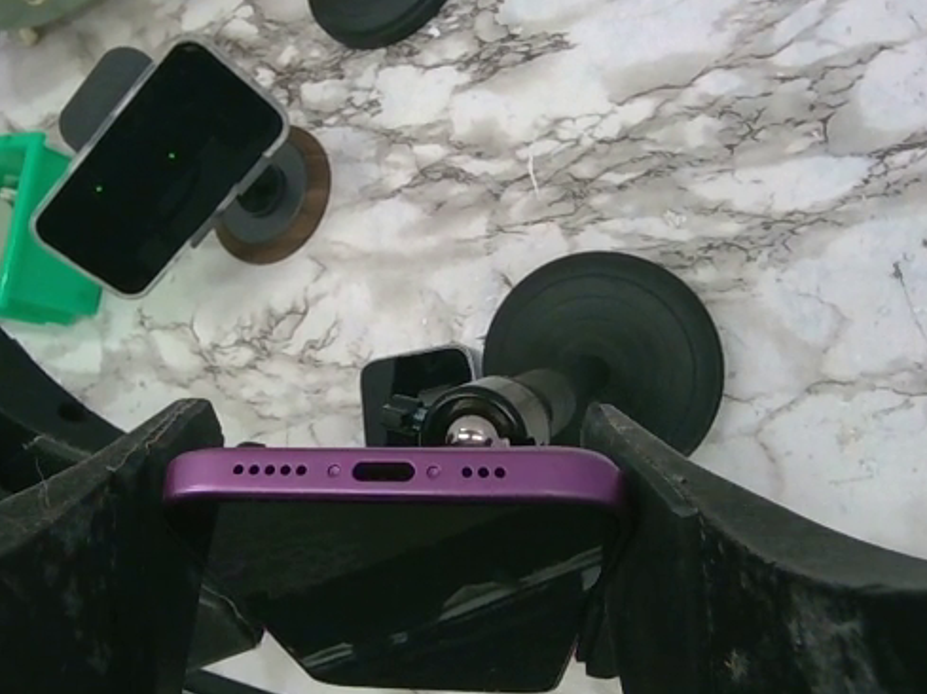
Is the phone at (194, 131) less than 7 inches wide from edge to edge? Yes
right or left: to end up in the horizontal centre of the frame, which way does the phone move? Right
